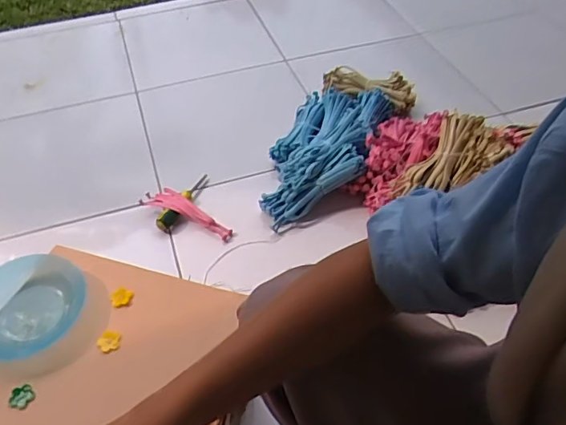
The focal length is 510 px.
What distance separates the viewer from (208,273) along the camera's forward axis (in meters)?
0.88

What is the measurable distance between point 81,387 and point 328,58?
41.86 inches

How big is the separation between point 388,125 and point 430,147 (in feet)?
0.62

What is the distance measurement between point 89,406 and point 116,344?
0.212 ft

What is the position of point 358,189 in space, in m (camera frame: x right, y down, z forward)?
(0.140, -0.042, 0.940)

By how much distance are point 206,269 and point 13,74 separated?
0.89 meters

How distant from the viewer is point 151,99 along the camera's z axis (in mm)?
1260

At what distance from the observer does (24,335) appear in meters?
0.54

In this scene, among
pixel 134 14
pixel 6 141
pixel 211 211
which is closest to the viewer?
pixel 211 211

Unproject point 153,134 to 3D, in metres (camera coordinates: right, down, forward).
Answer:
(-0.359, -0.217, 1.413)

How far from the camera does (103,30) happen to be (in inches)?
54.69

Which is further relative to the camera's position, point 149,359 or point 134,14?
point 134,14

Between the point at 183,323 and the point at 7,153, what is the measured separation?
0.99 m

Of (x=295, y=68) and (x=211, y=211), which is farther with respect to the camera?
(x=295, y=68)

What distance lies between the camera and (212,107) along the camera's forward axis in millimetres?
1367

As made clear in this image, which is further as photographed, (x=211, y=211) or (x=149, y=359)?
(x=211, y=211)

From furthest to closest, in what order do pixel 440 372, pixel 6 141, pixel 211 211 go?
pixel 6 141, pixel 211 211, pixel 440 372

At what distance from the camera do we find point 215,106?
1.37 meters

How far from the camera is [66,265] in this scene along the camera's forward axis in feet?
1.89

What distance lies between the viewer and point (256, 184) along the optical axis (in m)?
1.01

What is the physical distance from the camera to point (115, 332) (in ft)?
1.80

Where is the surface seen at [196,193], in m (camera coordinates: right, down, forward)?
(-0.169, -0.037, 0.991)

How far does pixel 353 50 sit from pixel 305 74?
14.0 centimetres
